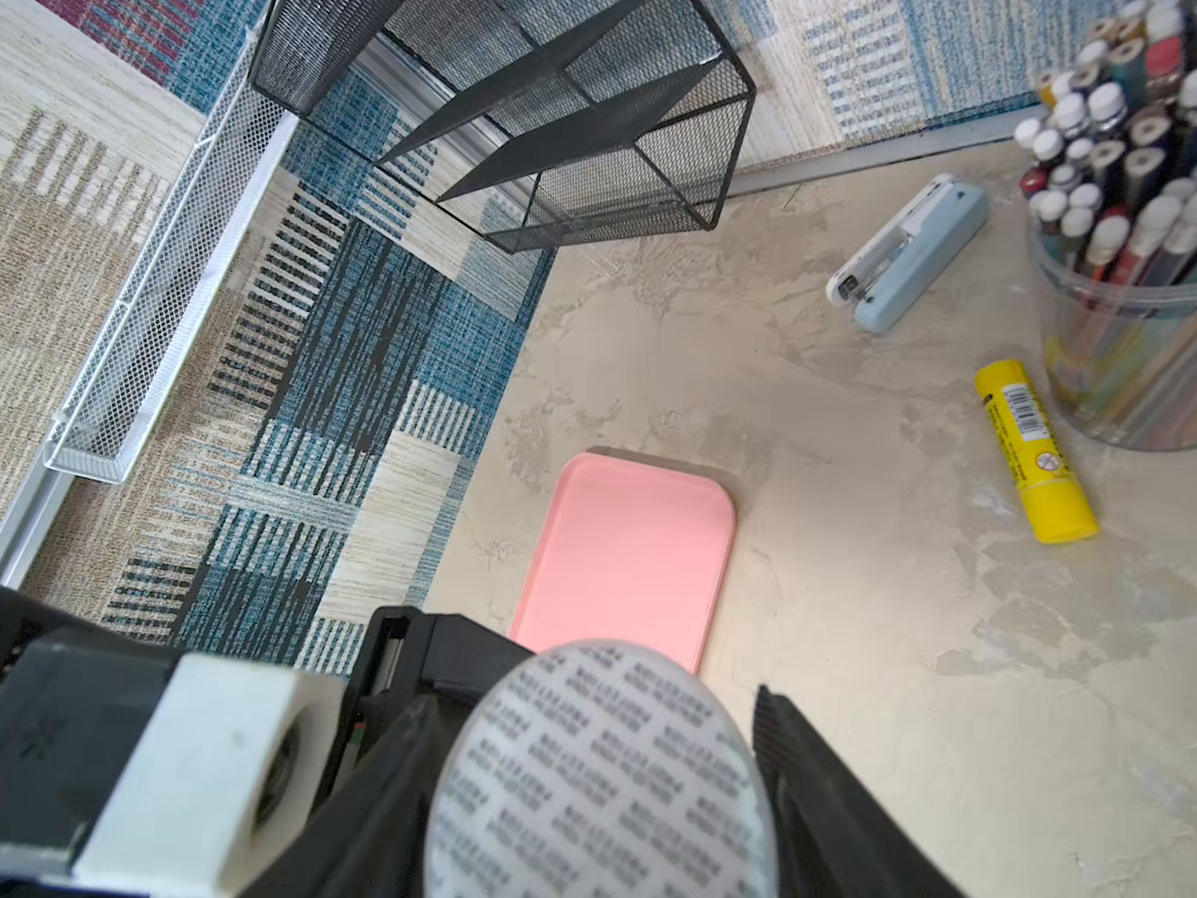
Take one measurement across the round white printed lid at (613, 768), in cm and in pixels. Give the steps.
Real size ≈ 4.4 cm
Edge pixels: (443, 768), (758, 768)
Apparent size = 758 - 443 = 315 px
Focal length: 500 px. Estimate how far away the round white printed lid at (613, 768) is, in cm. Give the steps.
Depth = focal length · real size / apparent size = 500 · 4.4 / 315 = 7.0 cm
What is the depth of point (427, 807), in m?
0.086
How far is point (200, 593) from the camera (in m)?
0.582
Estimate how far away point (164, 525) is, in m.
0.552
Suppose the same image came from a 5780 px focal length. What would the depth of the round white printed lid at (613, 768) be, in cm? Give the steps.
Depth = focal length · real size / apparent size = 5780 · 4.4 / 315 = 80.7 cm
